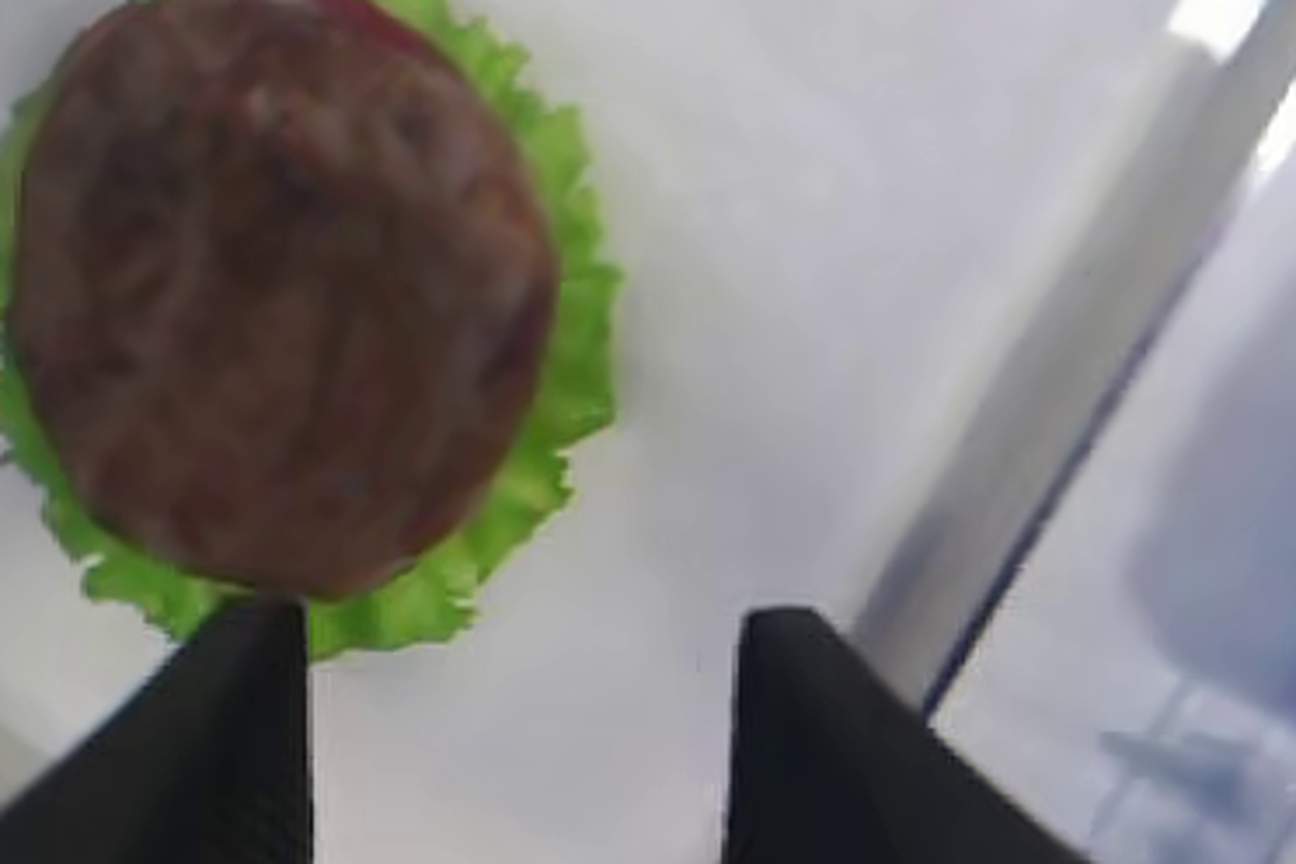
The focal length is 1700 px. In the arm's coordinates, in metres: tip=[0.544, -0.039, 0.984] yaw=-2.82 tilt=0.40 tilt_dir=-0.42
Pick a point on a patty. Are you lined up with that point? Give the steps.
Patty: pixel (280, 308)
Spot straight below the gripper: (833, 390)
Offset right in the image ≈ -0.082 m
Offset up in the image ≈ 0.014 m
Image right, in the arm's axes = (cos(yaw), sin(yaw)) = (cos(-2.82), sin(-2.82)) = (-0.949, -0.316)
Image up, in the arm's axes = (-sin(yaw), cos(yaw)) = (0.316, -0.949)
Move = offset right × image right + offset up × image up = -0.082 × (-0.949, -0.316) + 0.014 × (0.316, -0.949) = (0.082, 0.013) m
Goal = tip + move = (0.544, -0.039) + (0.082, 0.013) = (0.626, -0.026) m
Length of the move = √(0.082² + 0.013²) = 0.083 m
Lined up (within 0.02 m)? 0.083 ≥ 0.02, so no
